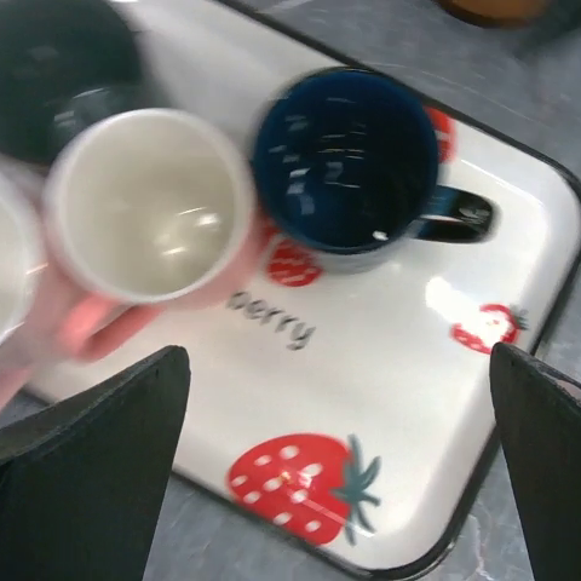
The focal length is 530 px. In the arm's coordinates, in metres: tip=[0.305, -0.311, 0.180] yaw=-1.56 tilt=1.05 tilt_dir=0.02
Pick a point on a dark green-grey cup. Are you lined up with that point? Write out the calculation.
Dark green-grey cup: pixel (46, 73)
Going straight down, the gripper lands at: (343, 370)
Offset right in the image ≈ -0.154 m
Offset up in the image ≈ 0.155 m
Image right, in the arm's axes = (cos(yaw), sin(yaw)) = (cos(-1.56), sin(-1.56)) = (0.011, -1.000)
Image up, in the arm's axes = (-sin(yaw), cos(yaw)) = (1.000, 0.011)
Move = offset right · image right + offset up · image up = -0.154 · (0.011, -1.000) + 0.155 · (1.000, 0.011) = (0.153, 0.156) m
New position = tip + move = (0.305, -0.311) + (0.153, 0.156) = (0.458, -0.155) m
Distance to move = √(0.153² + 0.156²) = 0.219 m
Lined up (within 0.02 m)? 0.219 ≥ 0.02, so no
